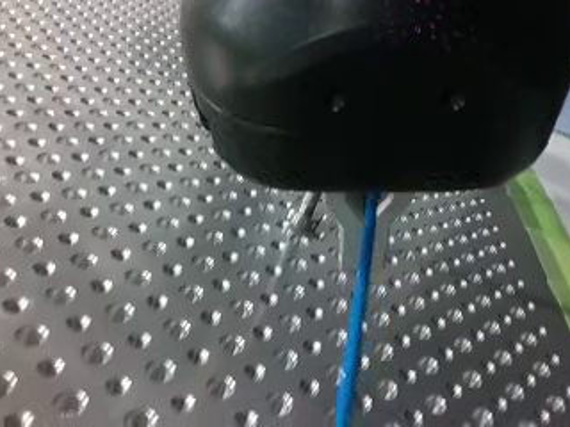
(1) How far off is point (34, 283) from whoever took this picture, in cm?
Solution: Approximately 19.0 centimetres.
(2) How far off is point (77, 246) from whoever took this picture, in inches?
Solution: Point (77, 246) sits about 8.3 inches away.
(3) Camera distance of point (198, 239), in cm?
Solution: I'd estimate 23.9 centimetres.
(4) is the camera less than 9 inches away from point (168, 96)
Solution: no
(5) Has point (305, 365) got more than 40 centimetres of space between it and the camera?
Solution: no
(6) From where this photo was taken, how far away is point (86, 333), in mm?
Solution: Somewhere near 178 millimetres.
